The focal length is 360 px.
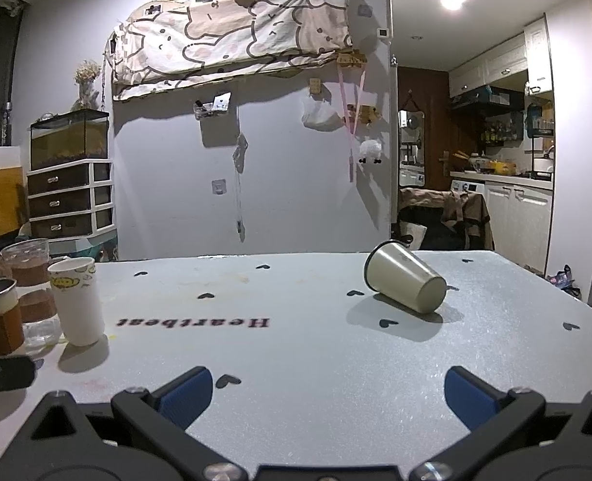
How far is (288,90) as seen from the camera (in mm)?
1307

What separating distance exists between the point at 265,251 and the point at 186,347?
3.425 ft

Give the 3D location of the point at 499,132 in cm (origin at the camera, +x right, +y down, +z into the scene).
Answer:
(192.1, -110.4, 298.2)

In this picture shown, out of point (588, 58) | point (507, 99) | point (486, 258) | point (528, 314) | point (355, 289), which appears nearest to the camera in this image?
point (528, 314)

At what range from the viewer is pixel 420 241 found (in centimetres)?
141.7

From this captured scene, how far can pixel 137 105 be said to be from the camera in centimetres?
132.4

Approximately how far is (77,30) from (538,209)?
270.0 centimetres

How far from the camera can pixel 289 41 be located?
1231 mm

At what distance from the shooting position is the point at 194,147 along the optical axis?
1363 millimetres

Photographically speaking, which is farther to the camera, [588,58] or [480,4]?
[480,4]

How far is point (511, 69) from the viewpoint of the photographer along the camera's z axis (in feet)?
6.77

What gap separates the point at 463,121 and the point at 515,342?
11.671 ft

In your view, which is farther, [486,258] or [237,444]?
[486,258]

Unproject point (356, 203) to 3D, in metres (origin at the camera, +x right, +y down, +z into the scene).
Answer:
(0.234, -0.145, 1.388)

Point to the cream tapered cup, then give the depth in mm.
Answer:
(405, 286), 460 mm

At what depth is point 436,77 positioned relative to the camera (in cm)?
324.4

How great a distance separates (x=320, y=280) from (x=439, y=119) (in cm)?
332.0

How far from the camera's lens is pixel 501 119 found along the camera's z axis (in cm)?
292.5
